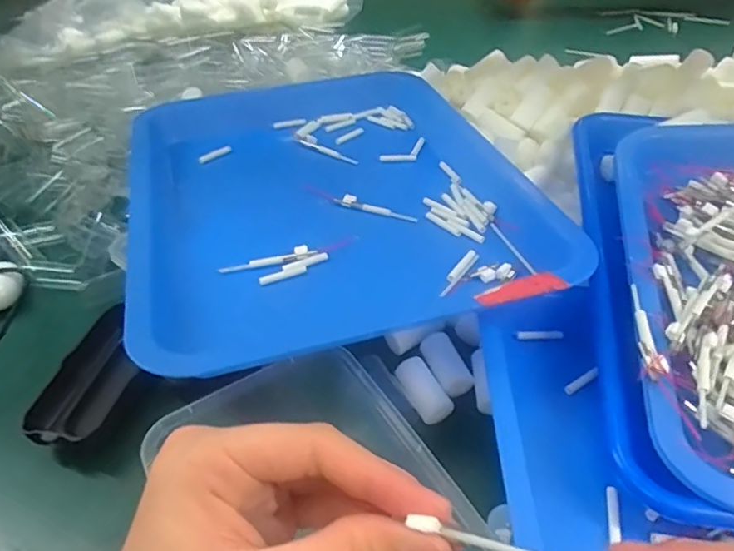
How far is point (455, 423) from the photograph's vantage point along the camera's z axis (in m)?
0.343

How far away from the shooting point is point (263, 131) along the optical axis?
0.505 metres

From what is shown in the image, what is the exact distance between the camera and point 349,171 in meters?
0.453

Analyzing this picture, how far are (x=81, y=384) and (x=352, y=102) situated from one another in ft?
1.120

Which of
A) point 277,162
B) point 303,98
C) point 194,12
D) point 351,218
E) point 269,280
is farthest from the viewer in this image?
point 194,12

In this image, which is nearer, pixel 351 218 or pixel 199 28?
pixel 351 218

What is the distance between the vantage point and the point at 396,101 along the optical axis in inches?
21.18

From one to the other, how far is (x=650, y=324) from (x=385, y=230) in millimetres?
173

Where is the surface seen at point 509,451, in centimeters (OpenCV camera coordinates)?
(6.9, 8.5, 26.9)

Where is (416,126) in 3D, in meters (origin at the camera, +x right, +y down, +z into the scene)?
(0.045, -0.135, 0.507)

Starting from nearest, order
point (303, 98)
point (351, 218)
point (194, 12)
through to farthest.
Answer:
point (351, 218) → point (303, 98) → point (194, 12)

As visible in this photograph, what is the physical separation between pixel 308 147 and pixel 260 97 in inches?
3.17

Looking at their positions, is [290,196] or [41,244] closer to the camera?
[290,196]

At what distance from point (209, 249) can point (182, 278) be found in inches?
1.48

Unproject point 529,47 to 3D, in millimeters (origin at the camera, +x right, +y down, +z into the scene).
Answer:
(306, -428, 1047)

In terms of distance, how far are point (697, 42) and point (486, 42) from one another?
1.205ft

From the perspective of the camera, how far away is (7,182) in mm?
575

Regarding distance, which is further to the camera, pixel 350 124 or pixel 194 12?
pixel 194 12

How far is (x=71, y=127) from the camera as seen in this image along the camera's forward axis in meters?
0.629

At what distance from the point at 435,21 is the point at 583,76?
0.559 metres

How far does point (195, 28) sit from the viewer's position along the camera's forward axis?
0.805 meters

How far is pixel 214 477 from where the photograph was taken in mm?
159

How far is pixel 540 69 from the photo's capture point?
50.8 cm
